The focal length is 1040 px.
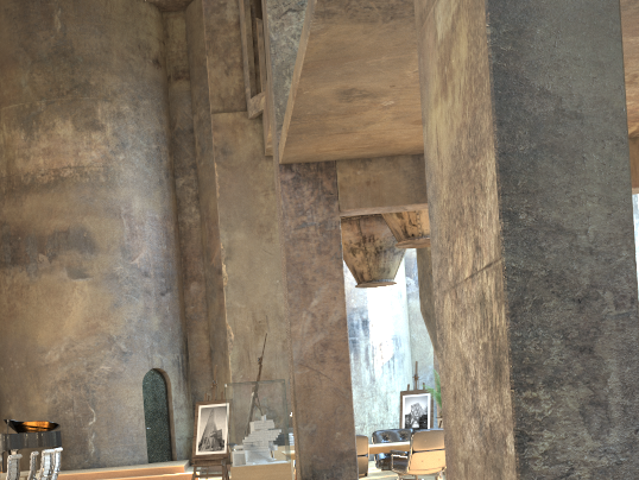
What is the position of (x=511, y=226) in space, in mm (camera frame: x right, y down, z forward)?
(632, -36, 3613)

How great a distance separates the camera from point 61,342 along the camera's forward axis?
79.2 feet

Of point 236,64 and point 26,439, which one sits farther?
point 26,439

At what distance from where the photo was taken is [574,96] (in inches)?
146

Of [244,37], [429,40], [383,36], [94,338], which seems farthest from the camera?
[94,338]

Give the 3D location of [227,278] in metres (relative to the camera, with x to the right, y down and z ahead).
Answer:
(-1.58, 0.65, 18.23)

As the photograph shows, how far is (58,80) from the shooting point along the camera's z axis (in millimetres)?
25155

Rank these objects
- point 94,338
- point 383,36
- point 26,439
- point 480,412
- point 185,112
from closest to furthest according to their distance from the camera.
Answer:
1. point 480,412
2. point 383,36
3. point 26,439
4. point 94,338
5. point 185,112

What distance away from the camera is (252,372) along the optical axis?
18.0 m

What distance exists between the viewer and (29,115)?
25.0m

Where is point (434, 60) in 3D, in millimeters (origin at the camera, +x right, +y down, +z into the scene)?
(456, -708, 4531)

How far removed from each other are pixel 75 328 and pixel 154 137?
17.0 ft

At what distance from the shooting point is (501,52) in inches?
146

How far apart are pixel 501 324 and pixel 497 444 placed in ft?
1.45

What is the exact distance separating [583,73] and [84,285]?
71.2 ft

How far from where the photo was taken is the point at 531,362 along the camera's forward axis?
11.6ft

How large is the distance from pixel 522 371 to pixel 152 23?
2458 centimetres

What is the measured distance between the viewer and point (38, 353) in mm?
24186

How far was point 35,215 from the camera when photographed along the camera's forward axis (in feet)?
80.9

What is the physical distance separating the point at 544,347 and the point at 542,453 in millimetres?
352

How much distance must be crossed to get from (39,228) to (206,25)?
7.94 meters

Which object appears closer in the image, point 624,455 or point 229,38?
point 624,455

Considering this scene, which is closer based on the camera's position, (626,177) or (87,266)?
(626,177)
